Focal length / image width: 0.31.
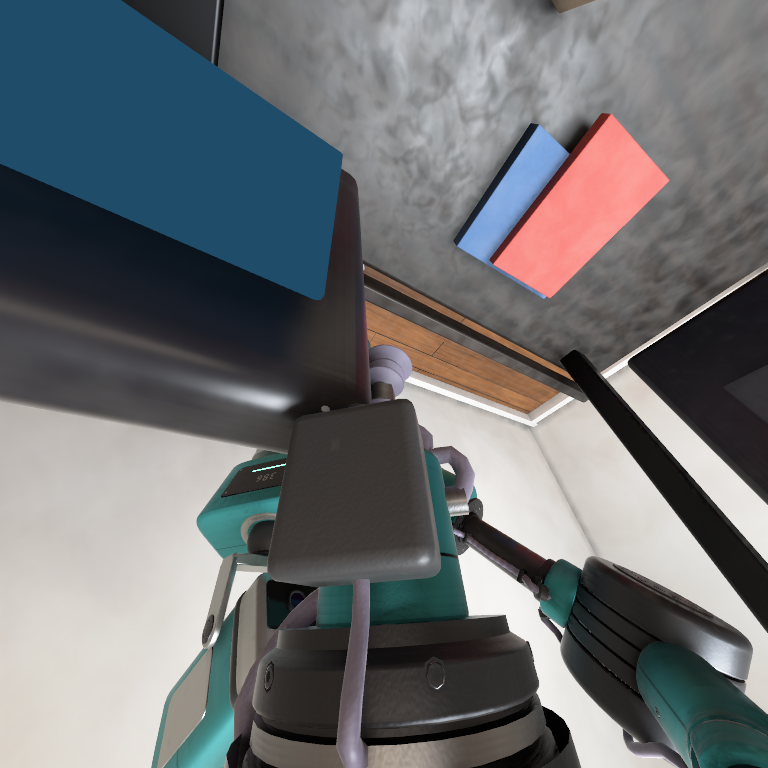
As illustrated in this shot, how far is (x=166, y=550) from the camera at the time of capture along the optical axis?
2.526 ft

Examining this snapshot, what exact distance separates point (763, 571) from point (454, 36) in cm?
83.4

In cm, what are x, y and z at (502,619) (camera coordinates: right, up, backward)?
(2.6, -5.2, -6.1)

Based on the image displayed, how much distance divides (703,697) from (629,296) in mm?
731

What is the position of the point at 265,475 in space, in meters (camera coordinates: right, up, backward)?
(-0.190, -0.147, -0.440)

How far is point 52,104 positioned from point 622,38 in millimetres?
597

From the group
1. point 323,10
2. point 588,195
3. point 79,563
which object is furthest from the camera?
point 79,563

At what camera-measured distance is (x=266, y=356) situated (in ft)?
0.26

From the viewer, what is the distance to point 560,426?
2.17 m

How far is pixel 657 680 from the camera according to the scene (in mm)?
157

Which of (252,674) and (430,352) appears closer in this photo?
(252,674)

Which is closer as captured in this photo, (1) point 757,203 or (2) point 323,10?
(2) point 323,10

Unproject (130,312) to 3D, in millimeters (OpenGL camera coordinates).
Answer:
(-61, 17, -66)

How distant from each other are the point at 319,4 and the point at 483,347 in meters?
0.56

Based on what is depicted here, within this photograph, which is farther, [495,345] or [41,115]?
[495,345]

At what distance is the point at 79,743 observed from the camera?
53.8 centimetres

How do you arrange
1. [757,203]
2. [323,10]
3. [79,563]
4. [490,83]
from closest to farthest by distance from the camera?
1. [323,10]
2. [490,83]
3. [757,203]
4. [79,563]

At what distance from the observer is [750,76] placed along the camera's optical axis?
38.1 cm

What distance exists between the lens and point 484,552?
295 millimetres

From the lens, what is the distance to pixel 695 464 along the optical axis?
1.49 m

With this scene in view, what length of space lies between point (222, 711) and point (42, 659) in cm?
69.4

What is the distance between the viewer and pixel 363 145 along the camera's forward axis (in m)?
0.40

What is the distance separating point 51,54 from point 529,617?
1.78m
